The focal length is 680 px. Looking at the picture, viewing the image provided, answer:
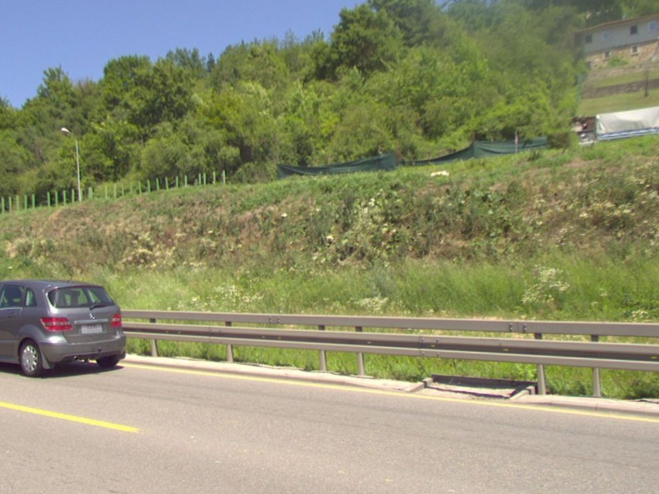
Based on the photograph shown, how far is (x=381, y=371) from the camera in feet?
37.1

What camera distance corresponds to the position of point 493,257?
933 inches

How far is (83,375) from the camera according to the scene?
962 centimetres

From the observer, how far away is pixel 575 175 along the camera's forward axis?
1063 inches

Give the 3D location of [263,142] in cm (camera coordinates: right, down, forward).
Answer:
(-497, -752, 5097)

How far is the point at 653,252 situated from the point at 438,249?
6.42 meters

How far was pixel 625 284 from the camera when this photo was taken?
66.0ft

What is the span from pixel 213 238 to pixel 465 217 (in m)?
11.1

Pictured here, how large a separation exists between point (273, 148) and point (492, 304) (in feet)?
123

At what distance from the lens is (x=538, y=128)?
4817 cm

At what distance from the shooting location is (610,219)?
23806 mm

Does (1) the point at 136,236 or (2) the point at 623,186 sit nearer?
(2) the point at 623,186

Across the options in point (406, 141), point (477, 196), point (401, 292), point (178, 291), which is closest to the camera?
point (401, 292)

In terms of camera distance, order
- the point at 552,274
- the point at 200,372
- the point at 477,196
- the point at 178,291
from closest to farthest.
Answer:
the point at 200,372 → the point at 552,274 → the point at 178,291 → the point at 477,196

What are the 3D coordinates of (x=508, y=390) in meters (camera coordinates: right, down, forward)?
(2.38, 1.89, 9.69)

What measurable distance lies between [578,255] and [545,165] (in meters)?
7.30

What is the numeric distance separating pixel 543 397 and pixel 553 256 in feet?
47.9

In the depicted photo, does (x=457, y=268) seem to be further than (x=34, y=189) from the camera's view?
No

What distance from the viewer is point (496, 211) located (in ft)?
84.0

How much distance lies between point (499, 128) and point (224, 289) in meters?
31.2

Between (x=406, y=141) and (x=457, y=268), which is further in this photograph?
(x=406, y=141)

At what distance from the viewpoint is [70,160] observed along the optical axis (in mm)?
58988

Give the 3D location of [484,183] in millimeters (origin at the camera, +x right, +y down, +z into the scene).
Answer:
(5934, -2408, 28346)
